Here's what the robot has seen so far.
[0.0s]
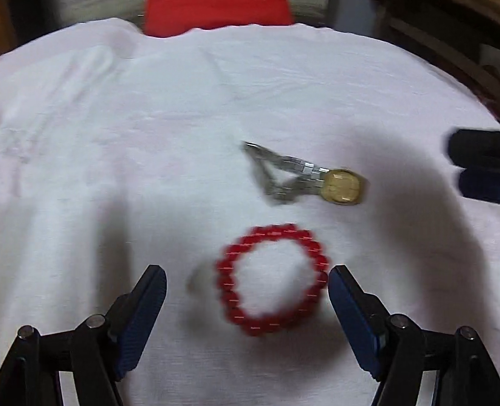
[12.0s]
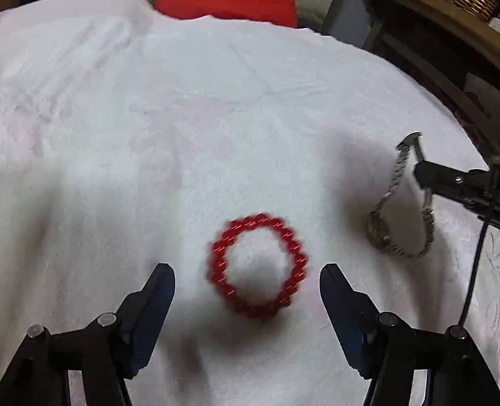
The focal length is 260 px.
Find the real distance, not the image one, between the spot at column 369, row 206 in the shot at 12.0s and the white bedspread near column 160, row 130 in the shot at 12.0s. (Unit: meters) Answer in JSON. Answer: {"estimate_m": 0.182}
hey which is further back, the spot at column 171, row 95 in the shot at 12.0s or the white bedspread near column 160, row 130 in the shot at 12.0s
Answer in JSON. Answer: {"estimate": "spot at column 171, row 95 in the shot at 12.0s"}
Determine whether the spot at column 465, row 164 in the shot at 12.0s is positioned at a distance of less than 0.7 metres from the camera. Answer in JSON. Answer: {"estimate": true}
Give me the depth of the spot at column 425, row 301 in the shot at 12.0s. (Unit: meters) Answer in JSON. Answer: {"estimate_m": 0.157}
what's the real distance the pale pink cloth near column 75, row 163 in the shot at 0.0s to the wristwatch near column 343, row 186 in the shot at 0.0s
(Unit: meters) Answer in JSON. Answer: {"estimate_m": 0.220}
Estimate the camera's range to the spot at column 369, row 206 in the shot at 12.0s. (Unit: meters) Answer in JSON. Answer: {"estimate_m": 0.199}
